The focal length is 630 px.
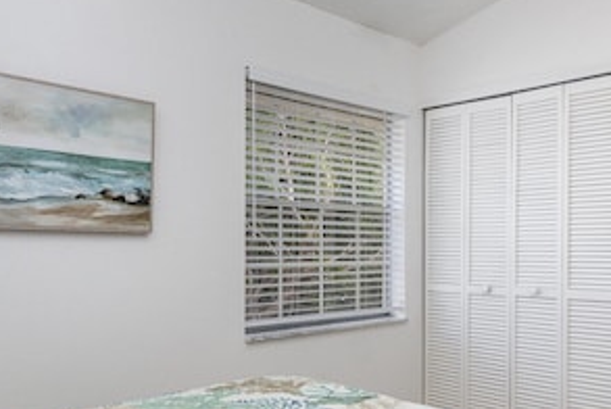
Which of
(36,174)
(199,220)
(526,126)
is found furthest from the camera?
(526,126)

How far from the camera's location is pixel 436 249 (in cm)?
388

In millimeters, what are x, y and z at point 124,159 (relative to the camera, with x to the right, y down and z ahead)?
(-737, -177, 2665)

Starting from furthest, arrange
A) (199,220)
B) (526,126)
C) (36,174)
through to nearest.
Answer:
(526,126), (199,220), (36,174)

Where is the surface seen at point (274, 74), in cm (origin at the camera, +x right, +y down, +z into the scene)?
(-15, -65, 325)

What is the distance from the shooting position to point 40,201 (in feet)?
7.98

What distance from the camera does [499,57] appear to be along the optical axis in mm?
3583

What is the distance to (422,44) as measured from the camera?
13.1ft

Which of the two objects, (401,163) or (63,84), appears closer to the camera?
(63,84)

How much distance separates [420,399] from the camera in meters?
3.90

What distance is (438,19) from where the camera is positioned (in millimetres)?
3745

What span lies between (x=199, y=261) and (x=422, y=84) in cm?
192

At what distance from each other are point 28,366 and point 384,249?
7.00 feet

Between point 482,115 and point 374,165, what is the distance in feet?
2.28

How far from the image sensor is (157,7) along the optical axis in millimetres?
2853

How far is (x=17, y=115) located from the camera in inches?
94.3

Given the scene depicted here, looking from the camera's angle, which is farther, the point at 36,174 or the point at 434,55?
the point at 434,55

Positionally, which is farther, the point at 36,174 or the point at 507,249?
the point at 507,249

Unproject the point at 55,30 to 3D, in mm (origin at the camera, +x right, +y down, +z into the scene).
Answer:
(-951, -659, 2544)

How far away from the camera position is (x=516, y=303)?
3444mm

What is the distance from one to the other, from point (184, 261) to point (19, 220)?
28.9 inches

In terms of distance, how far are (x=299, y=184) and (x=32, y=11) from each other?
1.47 m

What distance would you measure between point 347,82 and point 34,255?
1.92 meters
